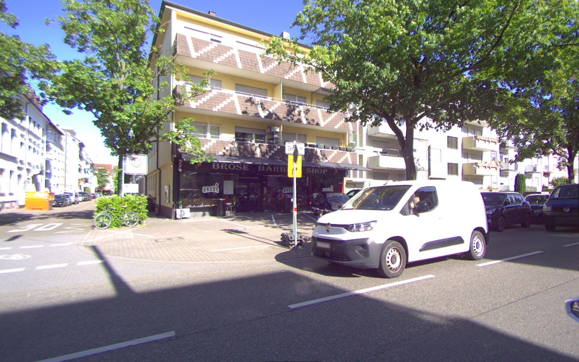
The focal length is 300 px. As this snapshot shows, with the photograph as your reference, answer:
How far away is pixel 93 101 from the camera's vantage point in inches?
532

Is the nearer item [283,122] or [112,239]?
[112,239]

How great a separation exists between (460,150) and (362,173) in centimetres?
1515

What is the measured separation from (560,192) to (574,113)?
7.00 meters

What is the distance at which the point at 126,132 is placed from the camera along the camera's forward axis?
13650 millimetres

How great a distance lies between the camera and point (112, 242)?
913 cm

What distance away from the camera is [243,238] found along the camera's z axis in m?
9.86

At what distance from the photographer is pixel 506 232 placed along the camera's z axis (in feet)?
38.1

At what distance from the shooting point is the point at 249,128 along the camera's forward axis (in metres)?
20.2

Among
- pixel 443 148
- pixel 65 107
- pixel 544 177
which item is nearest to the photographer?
pixel 65 107

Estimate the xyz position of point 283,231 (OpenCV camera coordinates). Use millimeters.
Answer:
(-331, 1759, 11191)

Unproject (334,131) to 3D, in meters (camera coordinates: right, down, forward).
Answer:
(3.45, -3.96, 23.84)

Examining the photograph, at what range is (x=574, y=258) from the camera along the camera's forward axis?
6439 millimetres

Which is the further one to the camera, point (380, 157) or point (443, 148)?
point (443, 148)

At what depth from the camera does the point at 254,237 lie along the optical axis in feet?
33.1

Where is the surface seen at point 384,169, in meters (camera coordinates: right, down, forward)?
(8.36, -1.14, 26.75)

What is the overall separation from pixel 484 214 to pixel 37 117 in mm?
50768

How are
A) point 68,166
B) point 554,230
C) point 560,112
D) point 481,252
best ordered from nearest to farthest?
point 481,252, point 554,230, point 560,112, point 68,166

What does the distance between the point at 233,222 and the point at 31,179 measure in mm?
37648

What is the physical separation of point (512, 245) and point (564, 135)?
44.4 feet

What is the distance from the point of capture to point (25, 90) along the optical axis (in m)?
12.4

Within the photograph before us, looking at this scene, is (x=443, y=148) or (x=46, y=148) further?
(x=46, y=148)

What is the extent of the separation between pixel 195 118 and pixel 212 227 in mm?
8391
